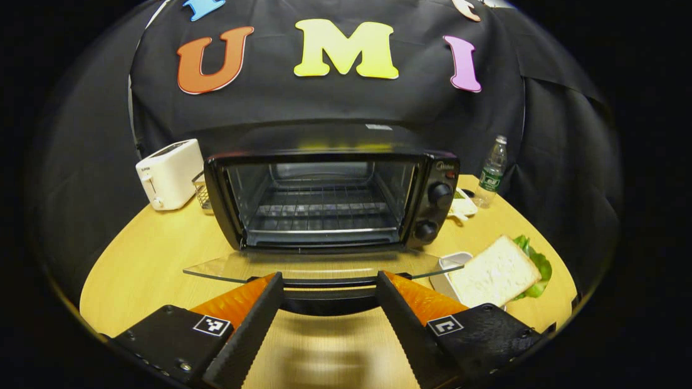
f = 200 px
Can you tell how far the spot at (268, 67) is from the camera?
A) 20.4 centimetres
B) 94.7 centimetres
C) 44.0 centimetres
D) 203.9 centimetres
C) 44.0 centimetres

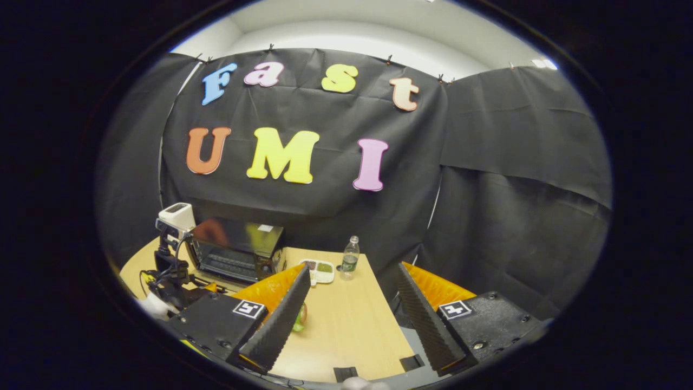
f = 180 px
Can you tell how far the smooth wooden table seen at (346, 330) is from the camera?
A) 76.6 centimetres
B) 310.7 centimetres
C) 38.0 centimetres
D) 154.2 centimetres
C) 38.0 centimetres

